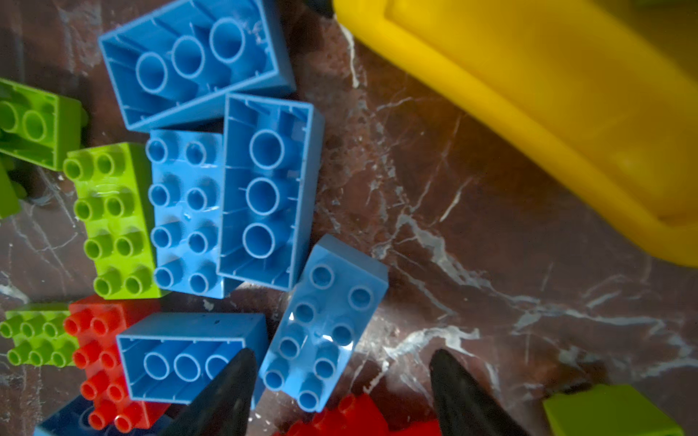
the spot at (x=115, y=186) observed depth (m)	0.104
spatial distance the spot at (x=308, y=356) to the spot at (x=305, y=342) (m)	0.006
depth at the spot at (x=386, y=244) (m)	0.109
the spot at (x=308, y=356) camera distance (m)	0.101
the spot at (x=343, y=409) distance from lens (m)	0.114
